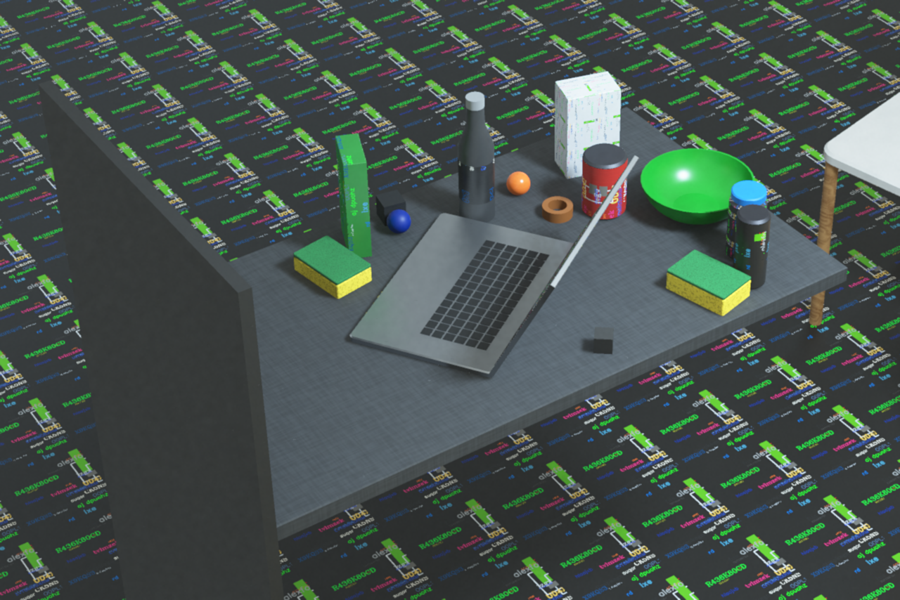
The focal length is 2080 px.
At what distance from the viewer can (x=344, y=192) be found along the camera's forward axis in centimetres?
331.2

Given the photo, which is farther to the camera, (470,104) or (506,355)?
(470,104)

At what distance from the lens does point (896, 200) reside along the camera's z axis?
16.381 ft

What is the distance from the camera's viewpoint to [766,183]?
16.615 feet

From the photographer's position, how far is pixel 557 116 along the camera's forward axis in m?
3.537

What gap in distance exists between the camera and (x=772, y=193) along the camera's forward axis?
5028 mm

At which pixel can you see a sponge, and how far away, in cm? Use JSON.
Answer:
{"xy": [332, 267], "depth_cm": 331.9}

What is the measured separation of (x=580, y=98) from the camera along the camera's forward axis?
3465 millimetres

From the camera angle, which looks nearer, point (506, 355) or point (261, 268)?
point (506, 355)

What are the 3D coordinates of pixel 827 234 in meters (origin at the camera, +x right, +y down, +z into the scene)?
(0.811, -0.141, 4.469)

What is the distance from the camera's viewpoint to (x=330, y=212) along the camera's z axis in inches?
197.22

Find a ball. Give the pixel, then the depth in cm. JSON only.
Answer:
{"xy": [518, 183], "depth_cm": 349.6}

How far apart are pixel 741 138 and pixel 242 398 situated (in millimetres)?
2721

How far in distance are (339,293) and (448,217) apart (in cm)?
26.5

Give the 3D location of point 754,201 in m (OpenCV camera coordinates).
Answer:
(0.480, -0.155, 3.280)

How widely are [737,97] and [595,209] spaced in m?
2.026

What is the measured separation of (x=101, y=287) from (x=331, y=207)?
1.929m

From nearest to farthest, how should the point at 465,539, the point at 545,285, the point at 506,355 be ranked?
the point at 506,355, the point at 545,285, the point at 465,539

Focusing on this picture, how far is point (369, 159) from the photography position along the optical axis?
5185 millimetres
